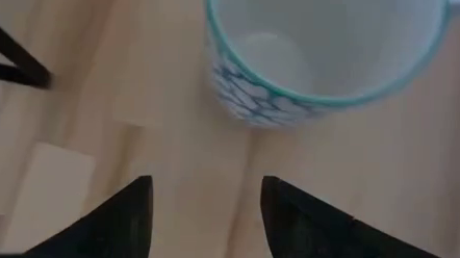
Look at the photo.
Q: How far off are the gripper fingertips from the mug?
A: 145 mm.
